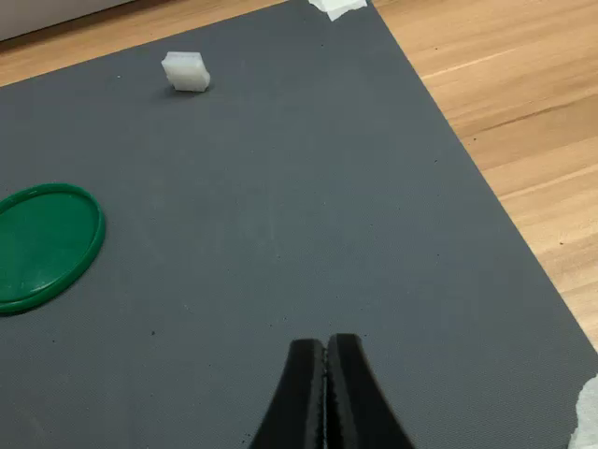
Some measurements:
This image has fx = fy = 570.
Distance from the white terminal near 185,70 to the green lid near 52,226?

13.5 cm

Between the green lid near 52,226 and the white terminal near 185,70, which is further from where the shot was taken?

The white terminal

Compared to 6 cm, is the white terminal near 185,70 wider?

No

